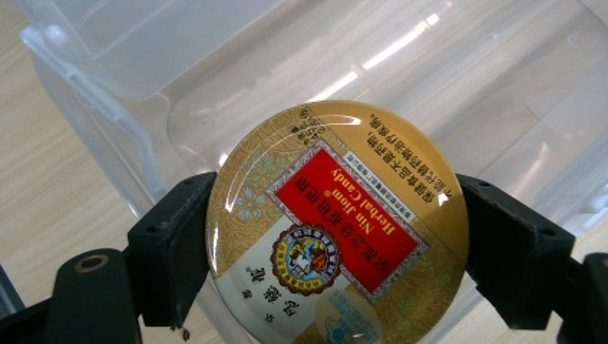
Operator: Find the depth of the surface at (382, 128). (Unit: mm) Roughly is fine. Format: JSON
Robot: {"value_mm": 81}
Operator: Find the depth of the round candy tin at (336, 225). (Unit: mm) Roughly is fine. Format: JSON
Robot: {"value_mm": 78}
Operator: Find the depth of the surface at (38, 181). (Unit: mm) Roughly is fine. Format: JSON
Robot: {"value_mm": 210}
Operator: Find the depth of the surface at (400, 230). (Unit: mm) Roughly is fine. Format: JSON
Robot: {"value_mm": 79}
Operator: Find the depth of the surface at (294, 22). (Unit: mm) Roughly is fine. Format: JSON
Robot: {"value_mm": 232}
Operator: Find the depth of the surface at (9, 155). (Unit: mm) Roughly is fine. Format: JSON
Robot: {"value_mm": 213}
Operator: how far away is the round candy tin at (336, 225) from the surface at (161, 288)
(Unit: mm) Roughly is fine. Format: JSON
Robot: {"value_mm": 42}
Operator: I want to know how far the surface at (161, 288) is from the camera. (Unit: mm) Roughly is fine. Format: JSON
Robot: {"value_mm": 67}
